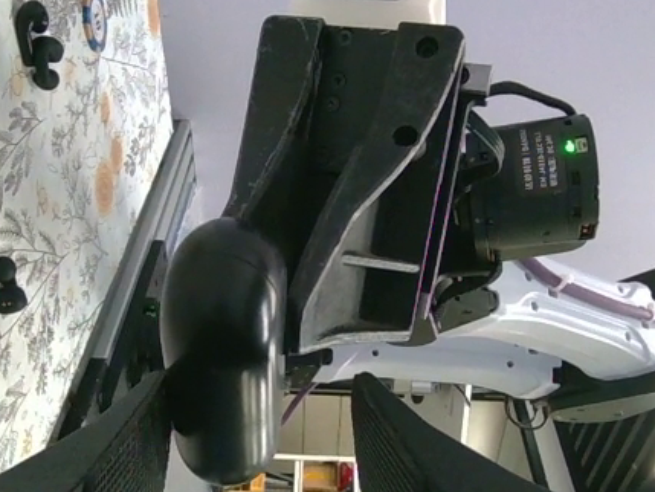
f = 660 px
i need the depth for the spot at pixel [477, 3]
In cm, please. 68.1 centimetres
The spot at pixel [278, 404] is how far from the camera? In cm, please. 14.5 centimetres
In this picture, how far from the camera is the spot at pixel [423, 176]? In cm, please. 22.0 centimetres
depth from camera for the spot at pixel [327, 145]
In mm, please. 230 millimetres
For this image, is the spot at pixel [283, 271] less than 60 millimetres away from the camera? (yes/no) No
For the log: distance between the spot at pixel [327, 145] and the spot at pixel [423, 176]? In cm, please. 3.5 centimetres
